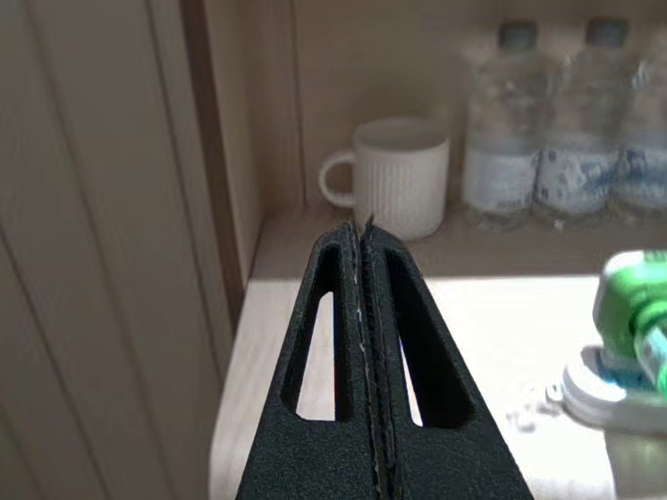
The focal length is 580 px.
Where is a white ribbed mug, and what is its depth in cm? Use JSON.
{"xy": [399, 155], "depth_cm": 51.0}
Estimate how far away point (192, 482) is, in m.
1.025
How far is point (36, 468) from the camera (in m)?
1.028
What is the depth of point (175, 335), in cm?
82.3
